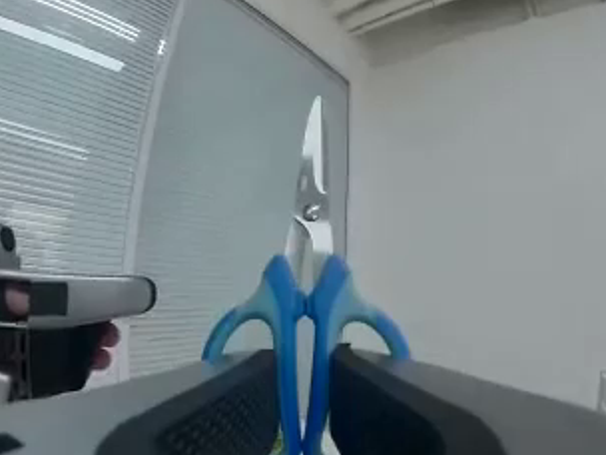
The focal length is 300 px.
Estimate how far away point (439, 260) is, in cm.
146.5
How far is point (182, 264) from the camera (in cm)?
92.9
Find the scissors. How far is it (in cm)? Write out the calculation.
Location: (282, 302)
Edge pixels: (264, 276), (406, 339)
Apparent size = √((406 − 264)² + (339 − 276)²) = 155 px
Real size ≈ 5.6 cm
Depth = focal length × real size ÷ apparent size = 300 × 5.6 ÷ 155 = 10.8 cm
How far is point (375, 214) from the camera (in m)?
1.725
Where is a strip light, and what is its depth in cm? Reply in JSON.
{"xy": [86, 56], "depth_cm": 74.4}
